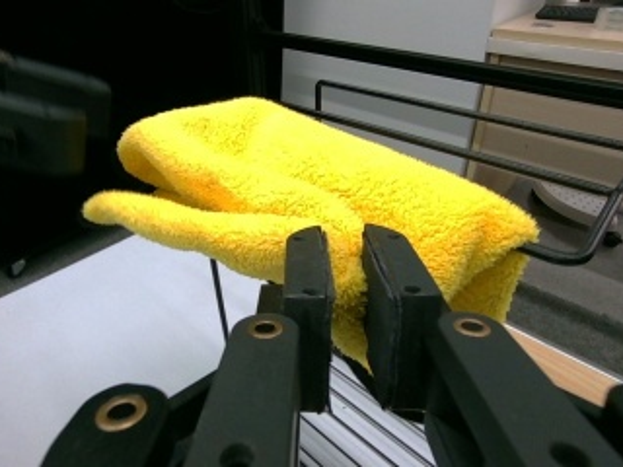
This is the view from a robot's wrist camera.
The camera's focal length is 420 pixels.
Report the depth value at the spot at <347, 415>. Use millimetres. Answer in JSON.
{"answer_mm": 371}
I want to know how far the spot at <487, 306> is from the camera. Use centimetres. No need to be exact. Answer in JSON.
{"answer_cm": 13}
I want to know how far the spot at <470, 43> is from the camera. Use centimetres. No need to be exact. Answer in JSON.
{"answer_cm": 124}
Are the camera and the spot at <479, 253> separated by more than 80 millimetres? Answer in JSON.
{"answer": true}
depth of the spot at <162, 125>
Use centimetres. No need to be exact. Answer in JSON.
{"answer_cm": 17}
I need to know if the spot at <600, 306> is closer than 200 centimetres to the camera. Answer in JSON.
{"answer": true}
